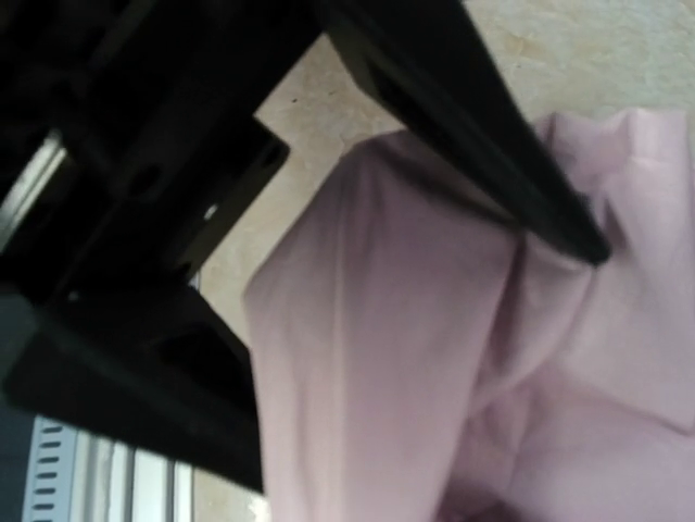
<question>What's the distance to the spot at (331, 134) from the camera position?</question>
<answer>~46.5 centimetres.</answer>
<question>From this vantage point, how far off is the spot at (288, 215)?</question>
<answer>~42.5 centimetres.</answer>
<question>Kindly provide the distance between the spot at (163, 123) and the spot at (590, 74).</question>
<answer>~46.2 centimetres.</answer>
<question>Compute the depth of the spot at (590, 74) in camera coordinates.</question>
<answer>~45.3 centimetres.</answer>
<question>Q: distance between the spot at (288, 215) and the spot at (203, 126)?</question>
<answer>~32.3 centimetres.</answer>
